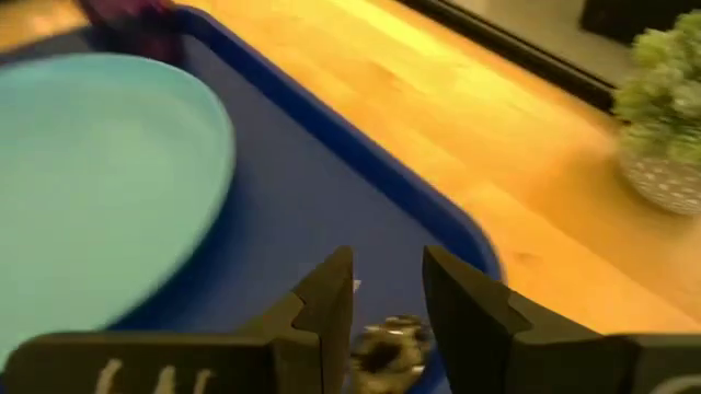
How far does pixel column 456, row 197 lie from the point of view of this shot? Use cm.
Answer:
27.9 cm
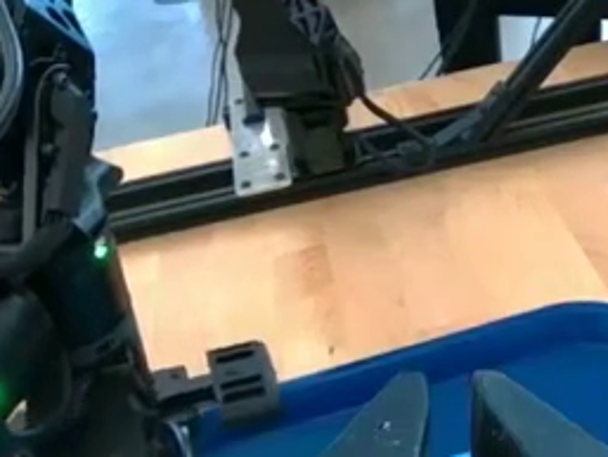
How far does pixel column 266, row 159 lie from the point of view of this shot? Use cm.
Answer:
70.9 cm
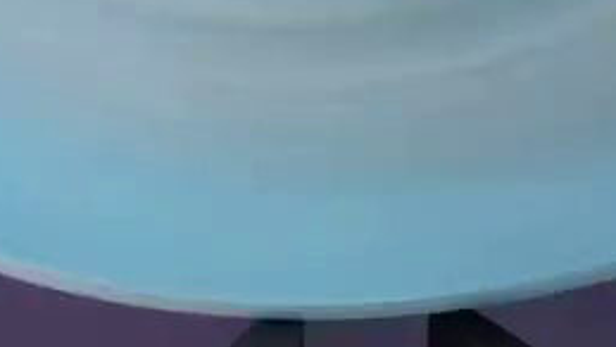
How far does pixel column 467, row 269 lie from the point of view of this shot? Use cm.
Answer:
10.7 cm
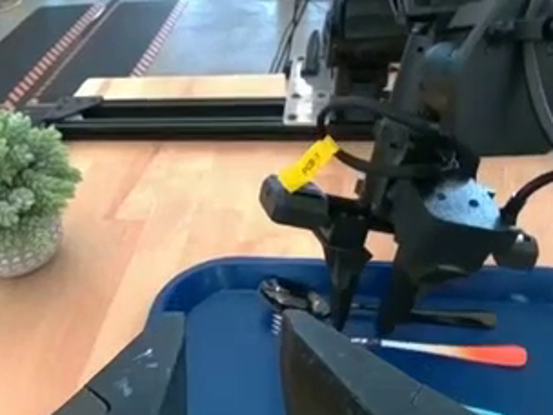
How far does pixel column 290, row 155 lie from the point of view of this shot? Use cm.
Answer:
65.7 cm
